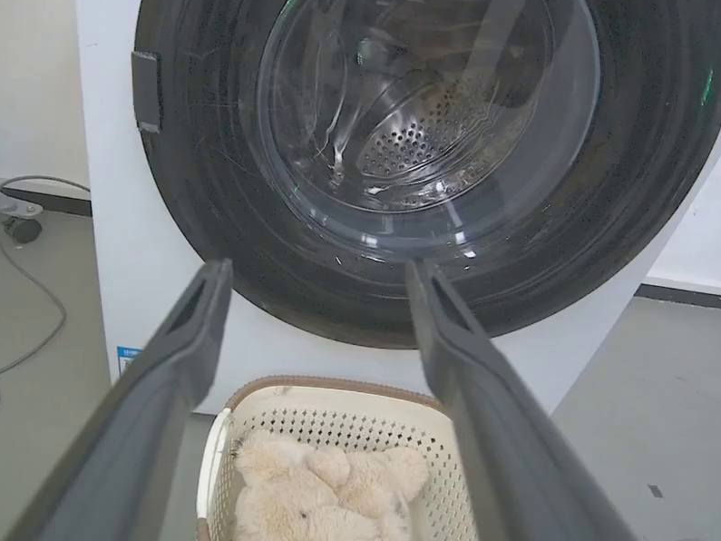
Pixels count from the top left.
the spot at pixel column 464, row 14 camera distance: 40.2 cm
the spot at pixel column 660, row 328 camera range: 114.0 cm
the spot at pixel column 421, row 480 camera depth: 57.6 cm
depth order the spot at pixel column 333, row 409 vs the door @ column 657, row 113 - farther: the spot at pixel column 333, row 409
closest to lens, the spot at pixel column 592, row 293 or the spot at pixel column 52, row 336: the spot at pixel column 592, row 293
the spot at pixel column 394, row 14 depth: 39.7 cm
